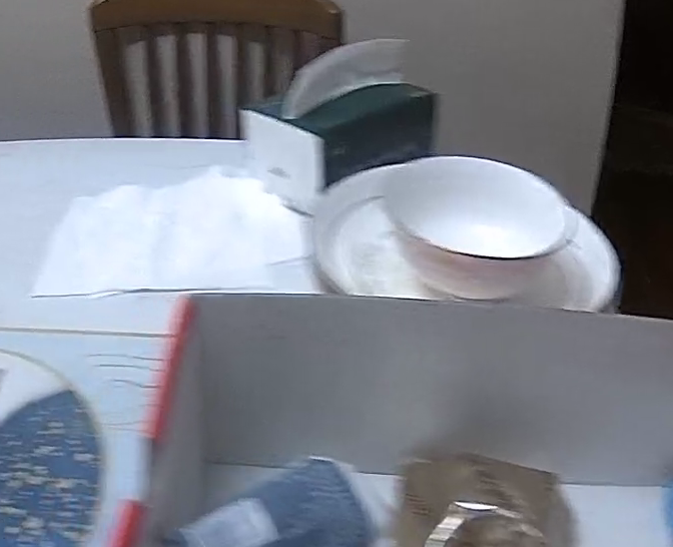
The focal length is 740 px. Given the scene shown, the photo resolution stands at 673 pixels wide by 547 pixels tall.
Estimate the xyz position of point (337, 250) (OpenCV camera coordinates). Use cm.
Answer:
(0.1, -1.5, 48.3)

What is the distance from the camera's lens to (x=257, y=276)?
52.6cm

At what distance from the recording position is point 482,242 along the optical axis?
46.7 centimetres

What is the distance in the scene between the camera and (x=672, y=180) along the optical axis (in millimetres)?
2487

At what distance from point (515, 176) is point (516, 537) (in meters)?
0.25

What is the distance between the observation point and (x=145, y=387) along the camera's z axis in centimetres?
42.8

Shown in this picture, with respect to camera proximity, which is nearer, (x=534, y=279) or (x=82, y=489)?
(x=82, y=489)

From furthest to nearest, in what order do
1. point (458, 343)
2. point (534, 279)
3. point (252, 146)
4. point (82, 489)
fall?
point (252, 146)
point (534, 279)
point (82, 489)
point (458, 343)

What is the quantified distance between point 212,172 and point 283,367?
1.099 ft

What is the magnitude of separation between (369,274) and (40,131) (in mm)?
1147

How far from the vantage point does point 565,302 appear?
0.45 m

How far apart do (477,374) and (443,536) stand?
0.260ft

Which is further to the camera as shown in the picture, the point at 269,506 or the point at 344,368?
the point at 344,368

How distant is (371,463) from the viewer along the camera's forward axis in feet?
1.23

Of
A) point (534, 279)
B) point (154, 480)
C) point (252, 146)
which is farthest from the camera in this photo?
point (252, 146)

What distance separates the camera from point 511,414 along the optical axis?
352mm

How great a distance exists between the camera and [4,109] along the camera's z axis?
4.500 ft

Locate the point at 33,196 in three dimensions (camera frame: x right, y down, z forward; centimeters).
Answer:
(-26.3, -7.3, 62.0)

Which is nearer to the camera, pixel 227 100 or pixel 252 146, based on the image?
pixel 252 146

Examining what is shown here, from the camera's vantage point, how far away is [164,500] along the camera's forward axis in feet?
0.86

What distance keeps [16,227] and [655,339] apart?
0.49 m

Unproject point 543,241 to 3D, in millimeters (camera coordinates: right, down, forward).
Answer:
(122, -21, 429)

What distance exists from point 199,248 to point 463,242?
0.644ft
